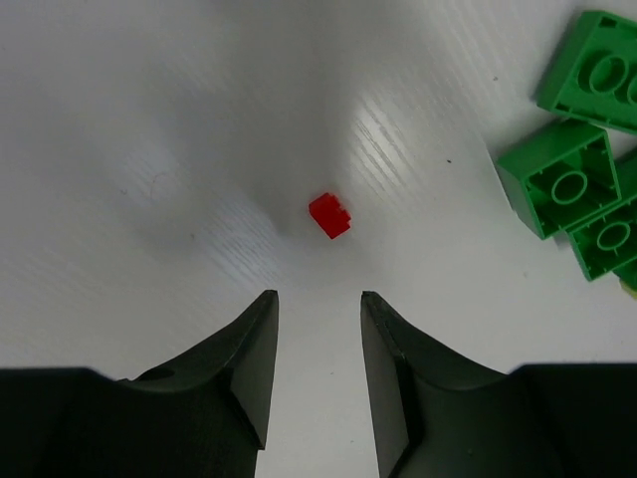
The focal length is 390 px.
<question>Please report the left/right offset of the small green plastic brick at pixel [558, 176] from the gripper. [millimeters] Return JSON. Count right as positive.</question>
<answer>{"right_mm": 87}</answer>
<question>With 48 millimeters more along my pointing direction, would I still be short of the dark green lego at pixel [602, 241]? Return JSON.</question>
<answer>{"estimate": false}</answer>
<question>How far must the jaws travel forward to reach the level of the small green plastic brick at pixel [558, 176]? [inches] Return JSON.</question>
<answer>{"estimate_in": 1.1}</answer>
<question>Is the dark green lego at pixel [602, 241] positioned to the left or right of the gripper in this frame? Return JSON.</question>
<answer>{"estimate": "right"}</answer>
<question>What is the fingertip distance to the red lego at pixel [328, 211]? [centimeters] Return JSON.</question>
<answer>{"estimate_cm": 3.6}</answer>
